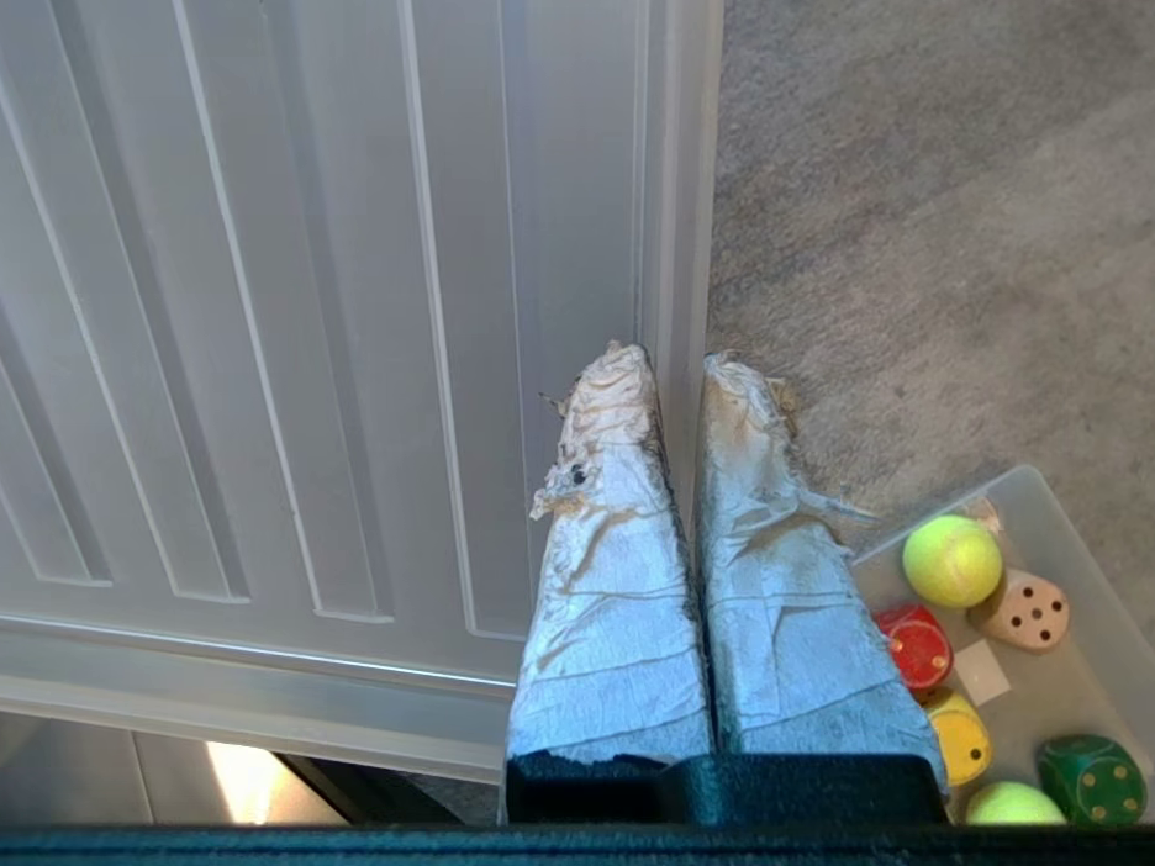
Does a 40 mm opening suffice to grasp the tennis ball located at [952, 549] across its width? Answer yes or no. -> No.
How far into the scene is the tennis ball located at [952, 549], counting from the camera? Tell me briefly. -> Close to 544 mm.
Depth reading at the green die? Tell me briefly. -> Around 540 mm.
